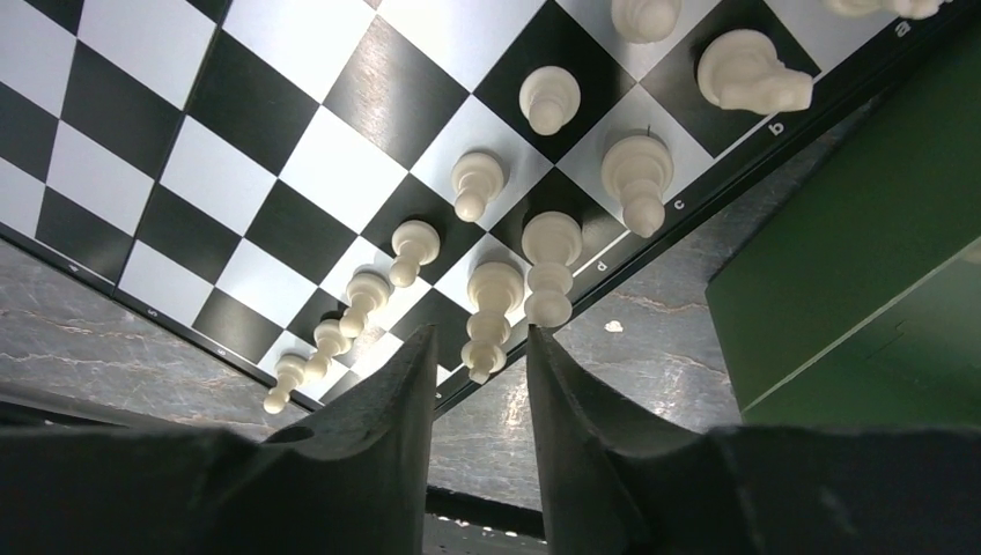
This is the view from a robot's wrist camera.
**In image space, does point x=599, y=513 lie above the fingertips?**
No.

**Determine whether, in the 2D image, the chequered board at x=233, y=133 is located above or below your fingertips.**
Above.

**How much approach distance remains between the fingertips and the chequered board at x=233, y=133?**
About 2.0 in.

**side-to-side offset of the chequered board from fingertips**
Left by 3.0 in.

